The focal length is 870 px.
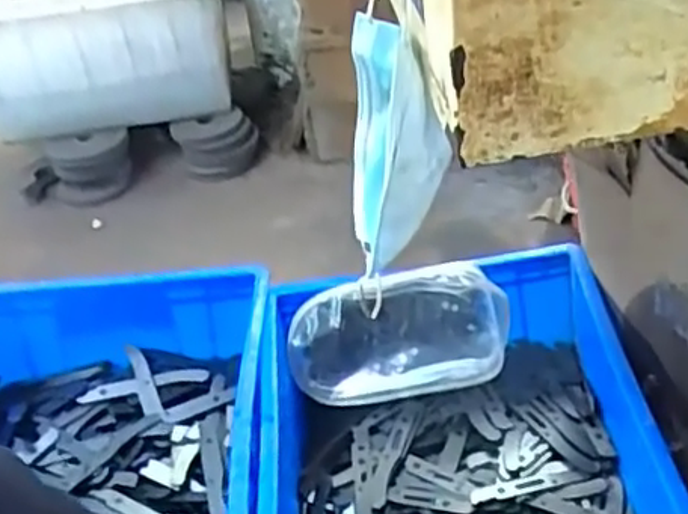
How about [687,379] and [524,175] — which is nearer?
[687,379]

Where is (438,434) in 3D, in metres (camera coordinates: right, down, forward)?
(0.084, 0.158, 0.764)

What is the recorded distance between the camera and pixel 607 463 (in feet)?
2.263

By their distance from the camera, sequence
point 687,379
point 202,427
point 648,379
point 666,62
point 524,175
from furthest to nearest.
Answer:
point 524,175
point 202,427
point 648,379
point 687,379
point 666,62

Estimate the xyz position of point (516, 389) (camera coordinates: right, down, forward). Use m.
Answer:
(0.156, 0.120, 0.771)

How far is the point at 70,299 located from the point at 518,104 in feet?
1.834

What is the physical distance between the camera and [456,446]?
29.58 inches

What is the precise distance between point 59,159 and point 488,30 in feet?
6.557

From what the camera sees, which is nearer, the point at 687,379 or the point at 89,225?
the point at 687,379

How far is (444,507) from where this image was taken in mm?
684

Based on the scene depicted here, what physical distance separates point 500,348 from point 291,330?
0.191 metres

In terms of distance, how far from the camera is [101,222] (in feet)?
7.037

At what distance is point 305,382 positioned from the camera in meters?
0.795

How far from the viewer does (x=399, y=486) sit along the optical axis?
714mm

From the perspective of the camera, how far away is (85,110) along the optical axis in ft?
6.945

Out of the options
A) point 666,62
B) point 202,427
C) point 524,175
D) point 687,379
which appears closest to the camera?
point 666,62

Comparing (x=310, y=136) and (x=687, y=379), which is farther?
(x=310, y=136)

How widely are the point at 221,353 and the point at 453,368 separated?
0.243m

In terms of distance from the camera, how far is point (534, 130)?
435 millimetres

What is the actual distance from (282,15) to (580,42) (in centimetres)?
198.4

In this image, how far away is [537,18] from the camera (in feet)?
1.307

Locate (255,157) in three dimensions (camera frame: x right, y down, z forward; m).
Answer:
(-0.228, -0.259, 2.275)

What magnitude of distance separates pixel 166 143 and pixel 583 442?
5.847ft
